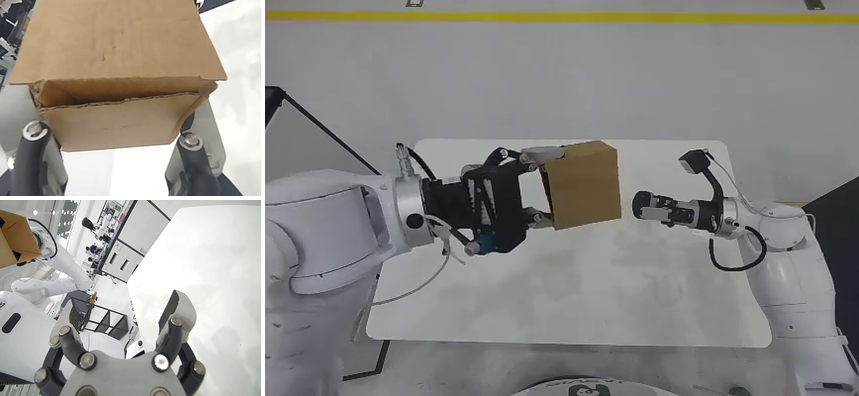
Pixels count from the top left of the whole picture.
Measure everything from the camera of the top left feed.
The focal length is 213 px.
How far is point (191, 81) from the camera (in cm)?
8.5
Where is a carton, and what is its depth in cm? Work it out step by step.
Position in the image: (112, 46)
Edge pixels: (14, 65), (217, 55)
Size in pixels = √((217 − 14)² + (65 − 55)²) = 203 px
True size ≈ 8.5 cm
Depth = focal length × true size ÷ size in pixels = 213 × 8.5 ÷ 203 = 8.9 cm
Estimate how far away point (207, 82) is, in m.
0.085
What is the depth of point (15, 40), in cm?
293.1
